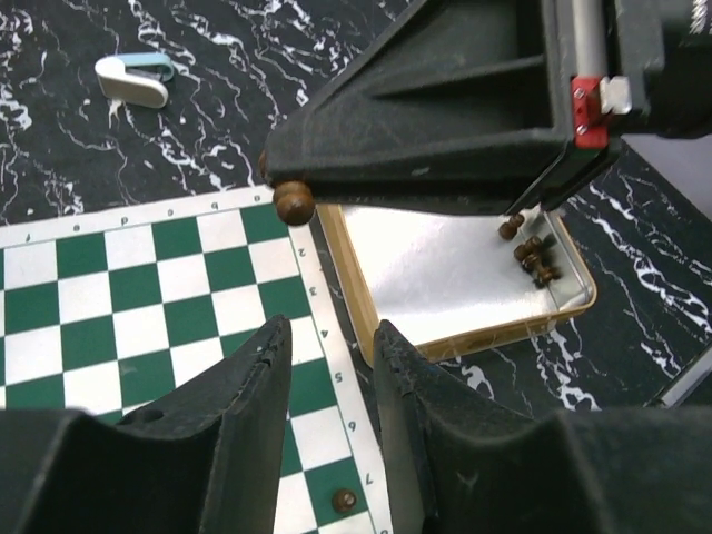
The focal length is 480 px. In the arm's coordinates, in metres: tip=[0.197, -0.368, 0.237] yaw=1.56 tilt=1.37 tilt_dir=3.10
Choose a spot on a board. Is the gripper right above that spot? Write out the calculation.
Board: pixel (70, 312)
Going straight down, the gripper lands at: (284, 441)
Offset right in the image: about -0.164 m
Offset up in the image: about 0.088 m
Image right, in the arm's axes = (cos(yaw), sin(yaw)) = (cos(1.56), sin(1.56)) = (0.011, 1.000)
Image up, in the arm's axes = (-sin(yaw), cos(yaw)) = (-1.000, 0.011)
Move = offset right * image right + offset up * image up = -0.164 * (0.011, 1.000) + 0.088 * (-1.000, 0.011) = (-0.090, -0.163) m
New position = tip + move = (0.197, -0.368) + (-0.090, -0.163) = (0.107, -0.531) m
Distance to move = sqrt((-0.090)^2 + (-0.163)^2) = 0.186 m
Lined up (within 0.02 m)? 0.186 >= 0.02, so no
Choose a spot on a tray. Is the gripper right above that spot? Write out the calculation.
Tray: pixel (434, 277)
Going straight down, the gripper lands at: (284, 441)
Offset right in the image: about 0.121 m
Offset up in the image: about 0.136 m
Image right, in the arm's axes = (cos(yaw), sin(yaw)) = (cos(1.56), sin(1.56)) = (0.011, 1.000)
Image up, in the arm's axes = (-sin(yaw), cos(yaw)) = (-1.000, 0.011)
Move = offset right * image right + offset up * image up = 0.121 * (0.011, 1.000) + 0.136 * (-1.000, 0.011) = (-0.135, 0.122) m
New position = tip + move = (0.197, -0.368) + (-0.135, 0.122) = (0.062, -0.246) m
Distance to move = sqrt((-0.135)^2 + 0.122^2) = 0.182 m
Lined up (within 0.02 m)? 0.182 >= 0.02, so no
